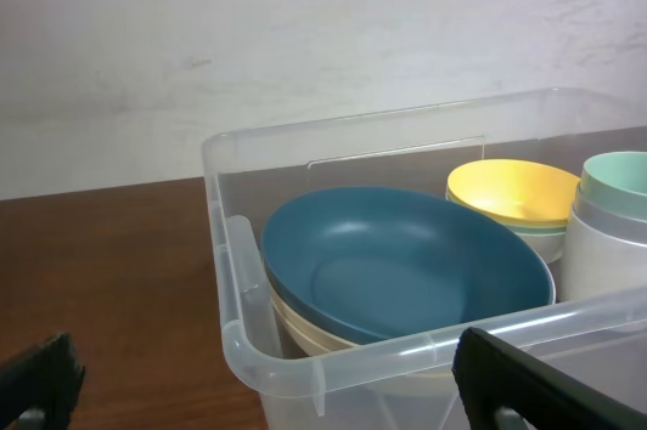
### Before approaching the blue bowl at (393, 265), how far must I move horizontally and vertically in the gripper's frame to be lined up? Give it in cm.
10.7 cm right; 12.2 cm down

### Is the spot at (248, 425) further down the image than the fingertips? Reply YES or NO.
YES

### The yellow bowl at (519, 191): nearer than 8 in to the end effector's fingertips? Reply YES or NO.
NO

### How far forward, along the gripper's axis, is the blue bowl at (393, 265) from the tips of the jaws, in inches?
about 8.7 in

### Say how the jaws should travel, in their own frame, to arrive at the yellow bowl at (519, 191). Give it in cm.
25.6 cm right; 8.7 cm down; 30.3 cm forward

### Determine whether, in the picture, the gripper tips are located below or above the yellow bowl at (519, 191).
below

